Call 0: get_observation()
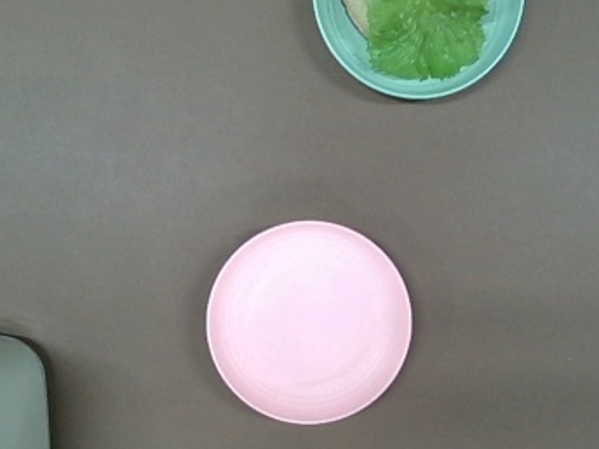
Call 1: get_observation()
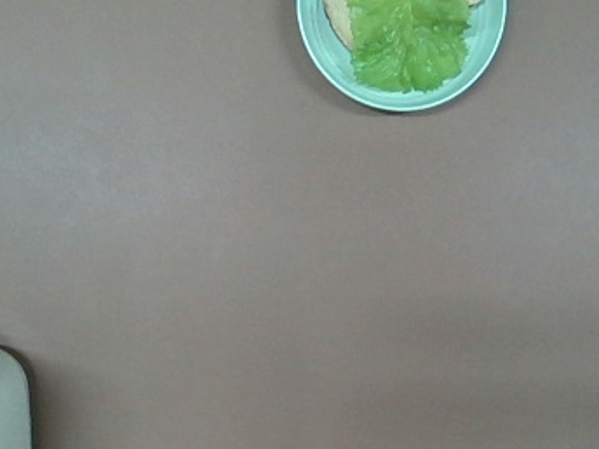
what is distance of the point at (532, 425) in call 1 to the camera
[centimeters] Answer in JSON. {"value_cm": 67.7}
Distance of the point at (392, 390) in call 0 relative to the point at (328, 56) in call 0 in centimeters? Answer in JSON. {"value_cm": 33.7}
